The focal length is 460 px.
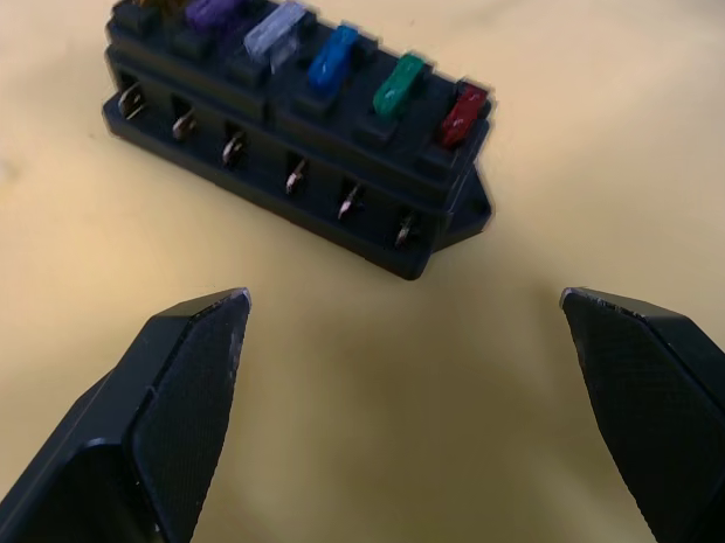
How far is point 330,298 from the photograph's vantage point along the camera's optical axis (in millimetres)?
122

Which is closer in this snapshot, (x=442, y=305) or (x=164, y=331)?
(x=164, y=331)

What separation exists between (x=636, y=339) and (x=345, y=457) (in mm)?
60

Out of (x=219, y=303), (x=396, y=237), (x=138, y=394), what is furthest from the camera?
(x=396, y=237)

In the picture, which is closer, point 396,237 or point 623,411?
point 623,411

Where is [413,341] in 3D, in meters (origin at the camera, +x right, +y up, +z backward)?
(0.013, -0.018, -0.117)

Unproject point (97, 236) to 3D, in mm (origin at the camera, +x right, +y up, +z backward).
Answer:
(-69, 9, -120)

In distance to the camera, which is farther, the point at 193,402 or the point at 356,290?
the point at 356,290

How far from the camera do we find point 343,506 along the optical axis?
0.303 ft

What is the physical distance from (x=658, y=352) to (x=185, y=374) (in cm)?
7.2

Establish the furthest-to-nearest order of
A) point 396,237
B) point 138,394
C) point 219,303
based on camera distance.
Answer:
point 396,237 → point 219,303 → point 138,394

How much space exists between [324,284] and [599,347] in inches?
2.63

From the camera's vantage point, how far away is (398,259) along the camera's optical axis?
116 millimetres

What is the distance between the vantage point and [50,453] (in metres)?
0.055

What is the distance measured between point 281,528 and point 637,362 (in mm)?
71

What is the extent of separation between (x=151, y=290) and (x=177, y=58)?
57mm

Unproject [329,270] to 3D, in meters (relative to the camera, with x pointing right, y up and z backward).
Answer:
(-0.009, 0.000, -0.126)

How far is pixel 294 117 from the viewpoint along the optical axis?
0.351ft

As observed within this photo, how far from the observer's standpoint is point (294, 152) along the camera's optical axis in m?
0.114

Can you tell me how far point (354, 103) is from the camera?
11.0 centimetres

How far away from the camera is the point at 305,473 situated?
94 millimetres

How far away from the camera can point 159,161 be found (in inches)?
5.28
